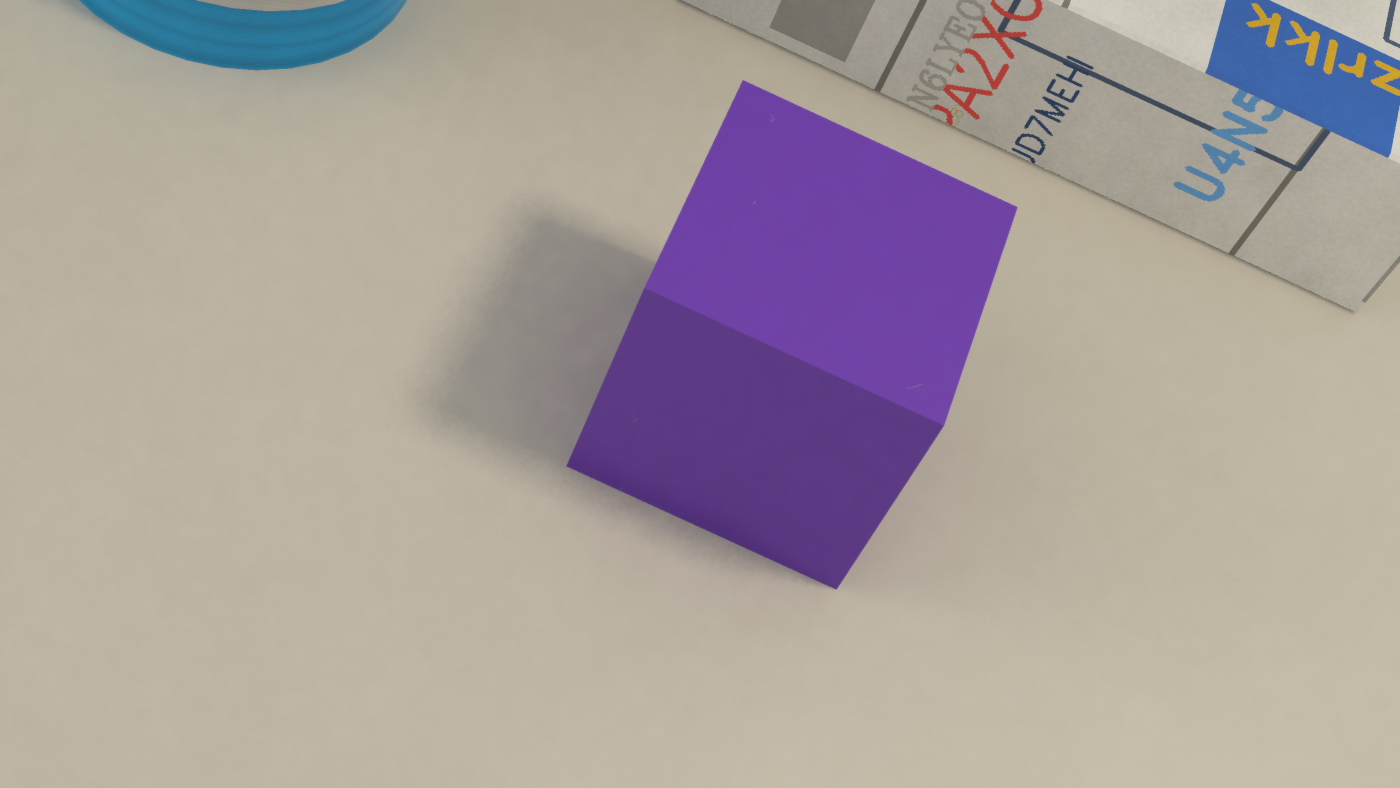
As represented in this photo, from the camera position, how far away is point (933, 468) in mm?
396

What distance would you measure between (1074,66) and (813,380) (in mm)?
115

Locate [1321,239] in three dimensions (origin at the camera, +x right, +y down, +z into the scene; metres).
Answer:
(0.117, -0.029, 0.436)

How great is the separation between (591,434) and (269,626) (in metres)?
0.059

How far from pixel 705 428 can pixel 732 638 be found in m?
0.034

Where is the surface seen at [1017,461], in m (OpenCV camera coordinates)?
(0.055, 0.012, 0.402)

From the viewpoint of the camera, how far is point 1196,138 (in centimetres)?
42.8

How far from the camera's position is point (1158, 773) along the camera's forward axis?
1.224 feet

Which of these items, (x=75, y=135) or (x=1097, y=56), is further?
(x=1097, y=56)

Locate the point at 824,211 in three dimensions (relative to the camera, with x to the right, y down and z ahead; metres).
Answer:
(0.019, -0.028, 0.356)

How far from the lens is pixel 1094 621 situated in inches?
15.23

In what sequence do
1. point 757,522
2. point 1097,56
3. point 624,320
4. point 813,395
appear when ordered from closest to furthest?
point 813,395 < point 757,522 < point 624,320 < point 1097,56

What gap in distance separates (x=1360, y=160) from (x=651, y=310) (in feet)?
0.501

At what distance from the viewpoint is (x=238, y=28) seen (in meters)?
0.394

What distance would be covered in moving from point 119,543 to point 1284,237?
8.84 inches

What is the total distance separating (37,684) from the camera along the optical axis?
32.7 centimetres

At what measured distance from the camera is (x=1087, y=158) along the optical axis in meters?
0.440

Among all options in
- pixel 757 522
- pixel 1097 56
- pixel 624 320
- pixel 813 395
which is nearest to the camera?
pixel 813 395

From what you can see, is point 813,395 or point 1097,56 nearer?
point 813,395

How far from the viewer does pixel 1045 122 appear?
43.6cm

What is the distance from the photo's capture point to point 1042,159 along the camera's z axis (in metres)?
0.443

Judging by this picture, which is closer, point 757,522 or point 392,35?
point 757,522

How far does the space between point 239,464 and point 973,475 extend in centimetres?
12.5
